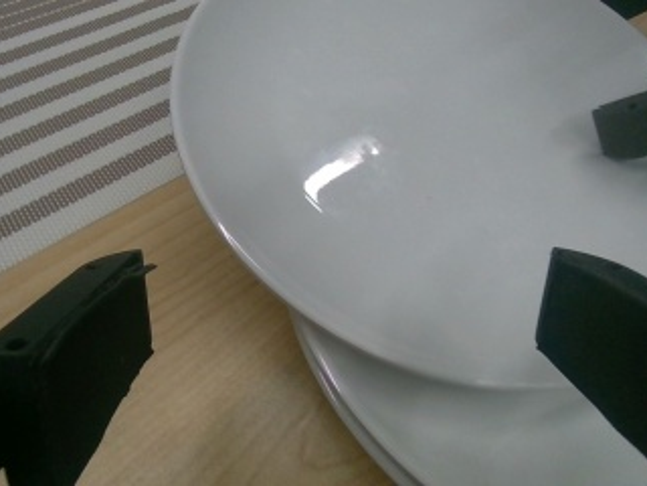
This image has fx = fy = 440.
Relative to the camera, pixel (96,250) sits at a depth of 16.1 cm.
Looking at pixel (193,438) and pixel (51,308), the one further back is pixel (193,438).
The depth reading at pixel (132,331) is 8.0 cm.
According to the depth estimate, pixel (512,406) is 11.4 cm from the camera.
